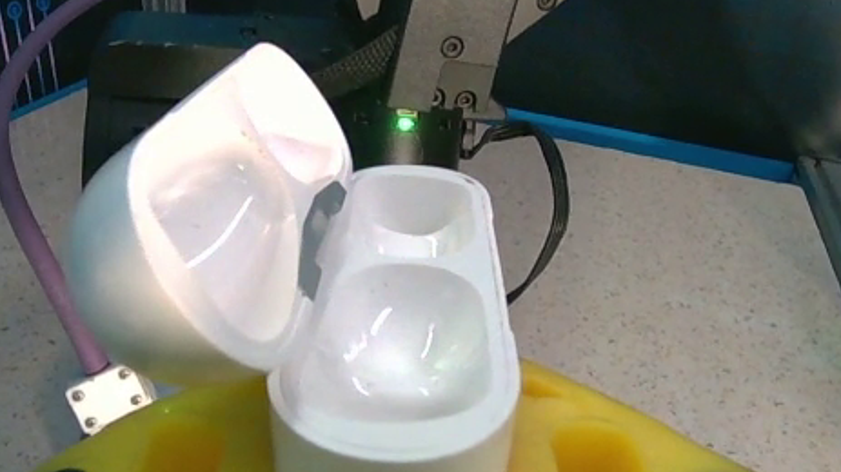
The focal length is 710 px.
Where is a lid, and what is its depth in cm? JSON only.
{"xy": [197, 233], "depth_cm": 5.8}
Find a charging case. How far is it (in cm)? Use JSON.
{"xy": [233, 251], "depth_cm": 6.1}
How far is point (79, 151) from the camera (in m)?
0.61
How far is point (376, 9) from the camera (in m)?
0.20
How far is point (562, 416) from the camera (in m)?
0.07
